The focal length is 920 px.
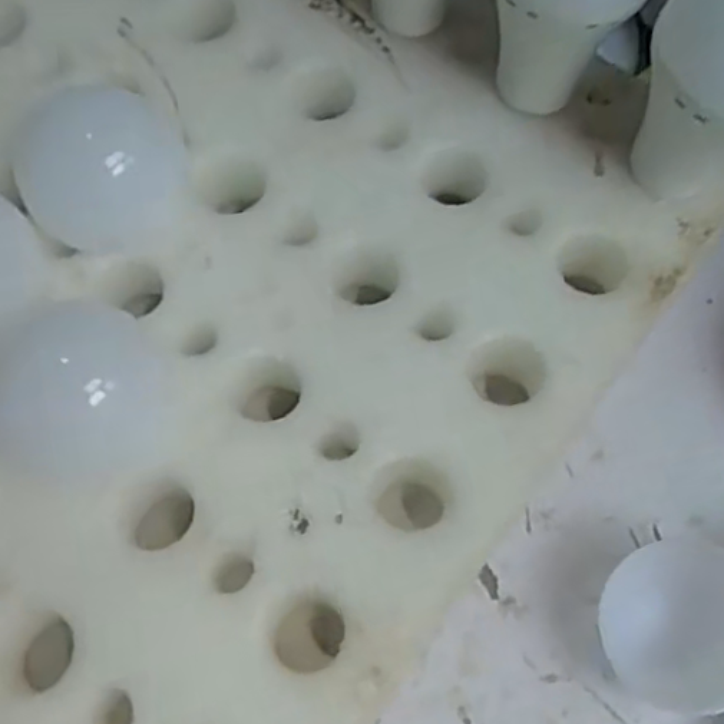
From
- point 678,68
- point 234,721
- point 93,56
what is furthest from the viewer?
point 93,56

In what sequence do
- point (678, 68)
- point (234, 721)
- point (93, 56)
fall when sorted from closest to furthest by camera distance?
point (234, 721), point (678, 68), point (93, 56)

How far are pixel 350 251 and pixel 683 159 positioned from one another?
0.445 feet

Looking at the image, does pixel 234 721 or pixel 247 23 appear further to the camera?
pixel 247 23

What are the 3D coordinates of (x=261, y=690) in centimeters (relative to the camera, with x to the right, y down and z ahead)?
(-3.4, 11.0, 30.7)

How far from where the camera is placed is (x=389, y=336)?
36.3 centimetres

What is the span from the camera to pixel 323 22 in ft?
1.40

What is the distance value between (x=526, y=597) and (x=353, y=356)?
13.1cm

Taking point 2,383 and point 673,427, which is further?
point 673,427

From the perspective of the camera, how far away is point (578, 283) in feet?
1.22

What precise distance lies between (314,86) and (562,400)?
0.18 metres

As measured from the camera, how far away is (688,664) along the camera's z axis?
368 millimetres

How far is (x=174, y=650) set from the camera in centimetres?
31.3

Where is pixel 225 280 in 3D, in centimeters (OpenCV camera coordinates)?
(-5.4, -3.2, 37.0)

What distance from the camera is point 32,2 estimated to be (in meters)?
0.43

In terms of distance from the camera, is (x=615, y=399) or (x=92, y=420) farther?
(x=615, y=399)

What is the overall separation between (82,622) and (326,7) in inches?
11.23

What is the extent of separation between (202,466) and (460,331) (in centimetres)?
11.2

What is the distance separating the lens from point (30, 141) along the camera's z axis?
377 mm

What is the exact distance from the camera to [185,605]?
0.32 metres

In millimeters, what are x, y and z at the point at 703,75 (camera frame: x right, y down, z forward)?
(122, -102, 327)

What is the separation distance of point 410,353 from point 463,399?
29mm

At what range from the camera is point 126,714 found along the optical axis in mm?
305
